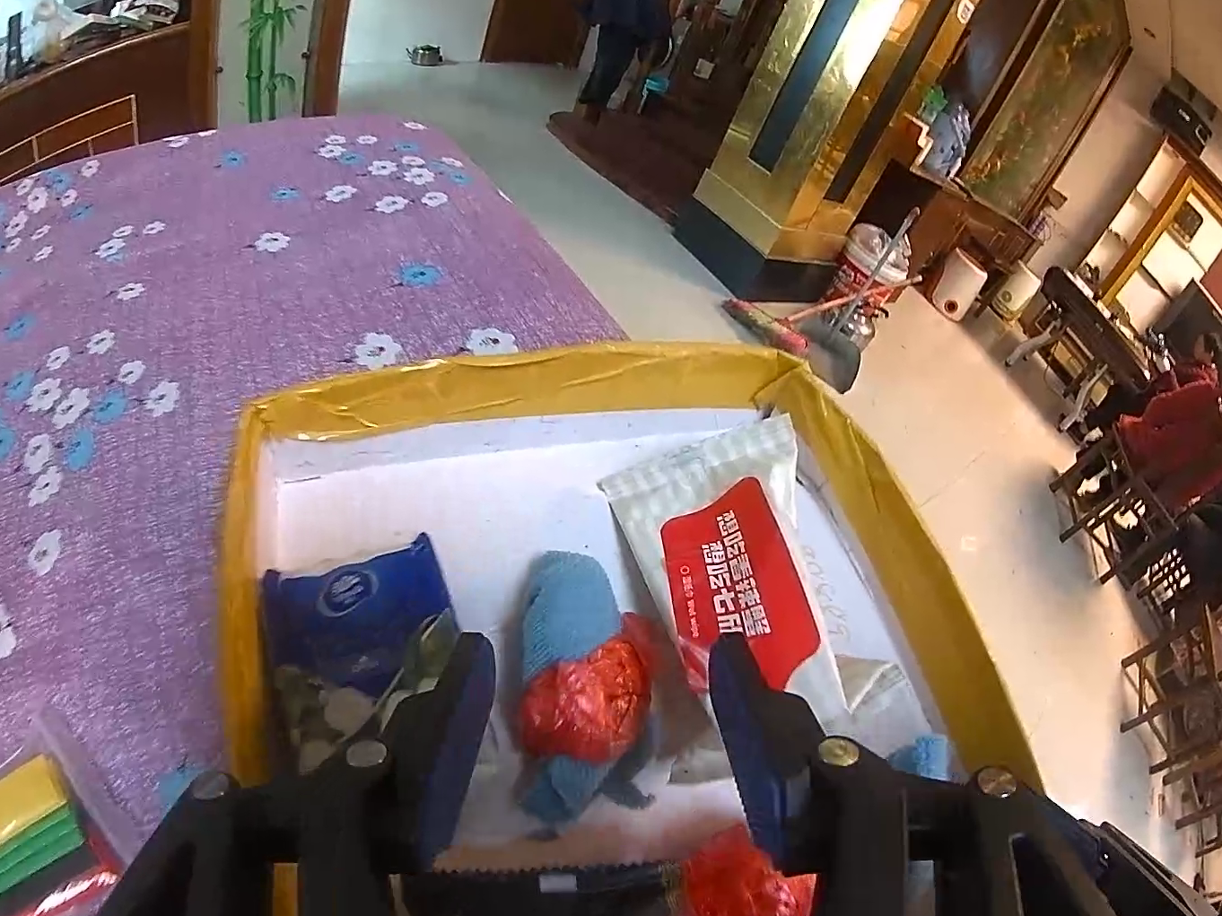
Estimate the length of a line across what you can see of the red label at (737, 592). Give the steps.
Physical size: about 4.0 cm
Edges: (674, 614), (797, 572)
Size in the image = sqrt((797 - 674)^2 + (614 - 572)^2) = 130 px
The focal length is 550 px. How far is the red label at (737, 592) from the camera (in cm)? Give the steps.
Distance = focal length * physical size / size in the image = 550 * 4.0 / 130 = 16.9 cm
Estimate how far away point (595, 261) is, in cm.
181.8
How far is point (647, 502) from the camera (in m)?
0.203
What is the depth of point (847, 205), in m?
1.751
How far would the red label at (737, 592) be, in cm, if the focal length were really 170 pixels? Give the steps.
Distance = focal length * physical size / size in the image = 170 * 4.0 / 130 = 5.2 cm
